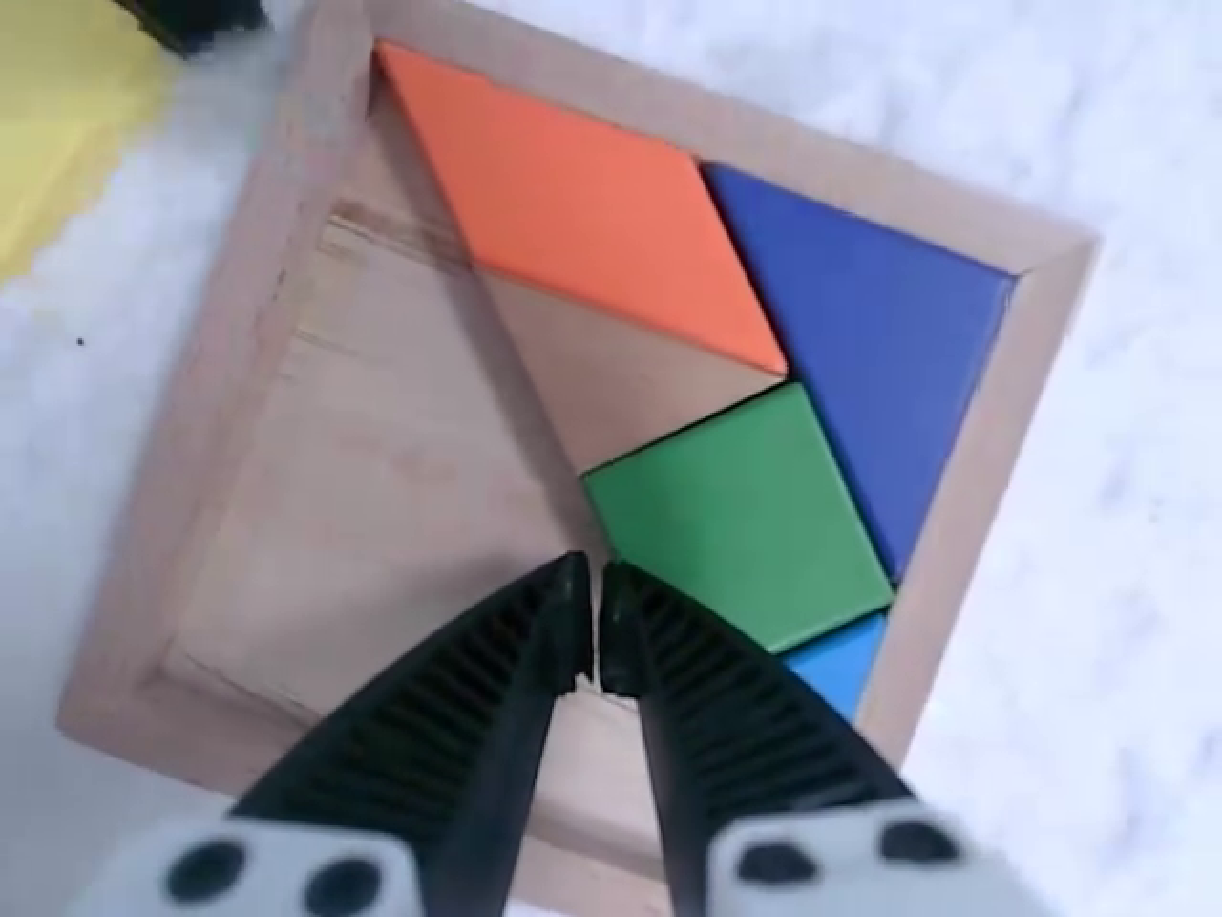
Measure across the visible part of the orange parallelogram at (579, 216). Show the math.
Physical span ≈ 2.5 cm
Opposite edges: (552, 291), (613, 126)
Span in the image = √((613 - 552)² + (291 - 126)²) = 176 px
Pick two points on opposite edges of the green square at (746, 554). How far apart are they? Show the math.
Physical span ≈ 3.5 cm
Opposite edges: (690, 426), (788, 648)
Span in the image = √((788 - 690)² + (648 - 426)²) = 243 px
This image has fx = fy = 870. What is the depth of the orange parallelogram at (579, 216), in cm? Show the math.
Distance from the camera = focal length × physical span / span in the image = 870 × 2.5 / 176 = 12.4 cm
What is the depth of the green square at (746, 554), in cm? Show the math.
Distance from the camera = focal length × physical span / span in the image = 870 × 3.5 / 243 = 12.5 cm
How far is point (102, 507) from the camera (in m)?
0.136
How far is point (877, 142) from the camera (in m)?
0.133
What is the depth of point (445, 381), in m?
0.134
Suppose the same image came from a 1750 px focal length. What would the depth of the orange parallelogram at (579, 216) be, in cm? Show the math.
Distance from the camera = focal length × physical span / span in the image = 1750 × 2.5 / 176 = 24.9 cm
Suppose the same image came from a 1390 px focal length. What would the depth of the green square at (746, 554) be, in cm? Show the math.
Distance from the camera = focal length × physical span / span in the image = 1390 × 3.5 / 243 = 20.0 cm
